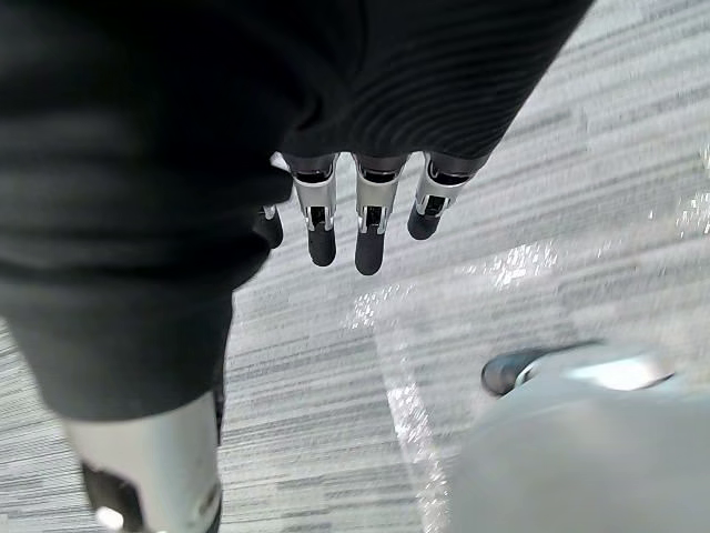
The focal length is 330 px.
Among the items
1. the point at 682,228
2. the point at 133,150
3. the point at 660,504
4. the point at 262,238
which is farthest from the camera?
the point at 682,228

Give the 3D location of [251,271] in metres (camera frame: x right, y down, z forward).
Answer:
(-0.017, -0.002, 0.061)

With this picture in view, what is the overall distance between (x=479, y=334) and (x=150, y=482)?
52.0cm

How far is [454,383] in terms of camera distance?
52.9 centimetres

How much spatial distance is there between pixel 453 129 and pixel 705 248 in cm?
57.9

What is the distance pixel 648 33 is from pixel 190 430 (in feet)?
2.491

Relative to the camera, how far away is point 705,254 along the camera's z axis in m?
0.435

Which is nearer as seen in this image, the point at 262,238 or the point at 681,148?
the point at 262,238

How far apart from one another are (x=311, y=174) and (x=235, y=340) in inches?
25.29

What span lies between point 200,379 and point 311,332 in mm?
579

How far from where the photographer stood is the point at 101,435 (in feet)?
0.191

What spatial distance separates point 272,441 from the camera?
0.641m

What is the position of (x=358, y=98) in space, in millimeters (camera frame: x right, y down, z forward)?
(2, -35, 64)

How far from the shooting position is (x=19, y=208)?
40 millimetres

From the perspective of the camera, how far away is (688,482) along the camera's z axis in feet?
0.592

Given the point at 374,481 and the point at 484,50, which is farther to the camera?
the point at 374,481

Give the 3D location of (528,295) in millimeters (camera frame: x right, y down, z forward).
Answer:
(276, 23, 503)

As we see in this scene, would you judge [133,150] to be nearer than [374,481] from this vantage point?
Yes

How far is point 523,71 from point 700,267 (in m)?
0.576

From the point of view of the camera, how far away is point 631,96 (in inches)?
19.10

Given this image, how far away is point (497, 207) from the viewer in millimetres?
534

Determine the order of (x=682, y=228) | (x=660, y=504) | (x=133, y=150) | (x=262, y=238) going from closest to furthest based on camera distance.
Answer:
(x=133, y=150), (x=262, y=238), (x=660, y=504), (x=682, y=228)

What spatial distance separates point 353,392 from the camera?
23.22 inches
